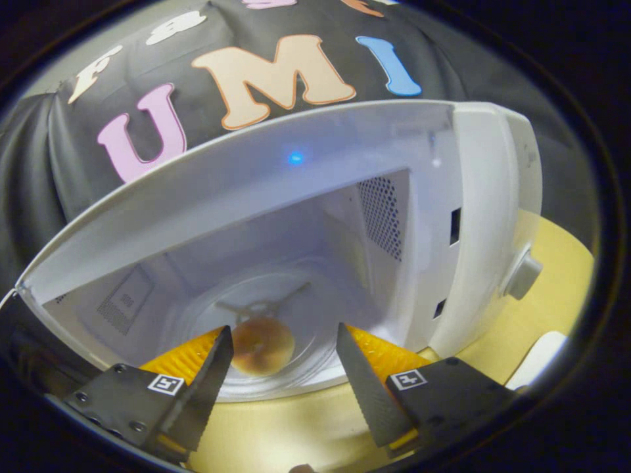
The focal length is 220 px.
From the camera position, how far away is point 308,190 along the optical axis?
0.070m

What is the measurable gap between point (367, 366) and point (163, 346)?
0.257 m

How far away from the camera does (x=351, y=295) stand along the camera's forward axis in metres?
0.254

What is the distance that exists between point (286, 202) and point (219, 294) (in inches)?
11.67

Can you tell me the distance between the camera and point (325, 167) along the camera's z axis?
68mm

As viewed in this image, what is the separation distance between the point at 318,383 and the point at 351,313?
0.335ft

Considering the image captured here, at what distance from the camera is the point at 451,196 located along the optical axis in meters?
0.091

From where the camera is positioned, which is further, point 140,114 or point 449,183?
point 140,114

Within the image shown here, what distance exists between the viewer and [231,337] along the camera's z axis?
12.9 cm

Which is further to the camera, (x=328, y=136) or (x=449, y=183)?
(x=449, y=183)

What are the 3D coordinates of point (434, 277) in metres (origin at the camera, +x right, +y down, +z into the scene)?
(0.077, 0.028, 0.116)

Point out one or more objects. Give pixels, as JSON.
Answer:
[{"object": "open microwave", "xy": [472, 217]}, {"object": "doughnut", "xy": [262, 345]}, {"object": "glass plate", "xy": [314, 368]}]

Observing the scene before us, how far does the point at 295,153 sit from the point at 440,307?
0.160 meters

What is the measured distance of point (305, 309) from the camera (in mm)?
249

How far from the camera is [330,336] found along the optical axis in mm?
203

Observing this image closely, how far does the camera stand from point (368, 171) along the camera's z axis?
0.073 meters

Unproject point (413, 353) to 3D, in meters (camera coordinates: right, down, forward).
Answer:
(0.059, 0.073, 0.092)

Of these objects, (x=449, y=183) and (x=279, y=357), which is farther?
(x=279, y=357)
